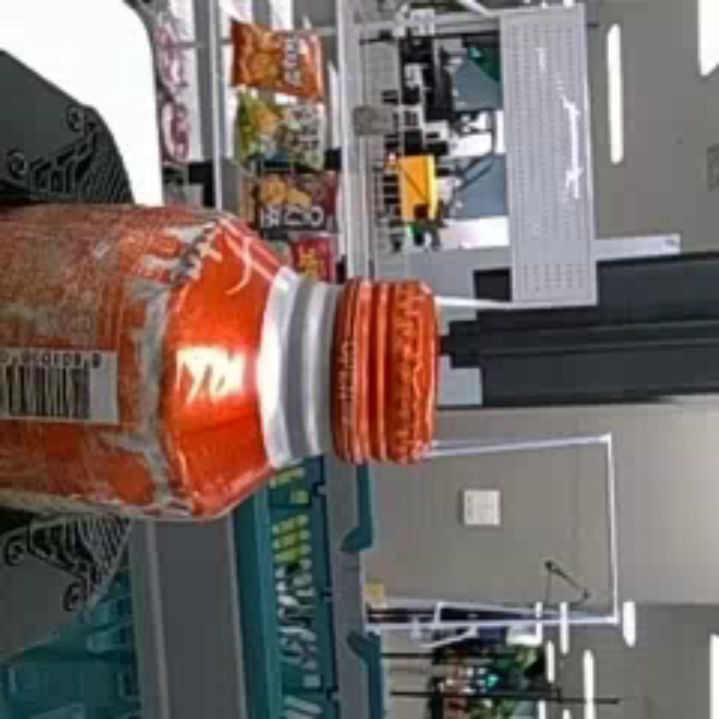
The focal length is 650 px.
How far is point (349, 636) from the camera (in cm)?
57.5
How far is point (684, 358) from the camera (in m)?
1.52
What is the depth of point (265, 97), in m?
1.53
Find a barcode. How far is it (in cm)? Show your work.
Position in the image: (52, 384)
Edges: (22, 349), (22, 417)
Span in pixels = 417 - 349 = 68 px
Real span ≈ 1.3 cm
Distance from the camera = focal length * real span / span in pixels = 650 * 1.3 / 68 = 12.4 cm
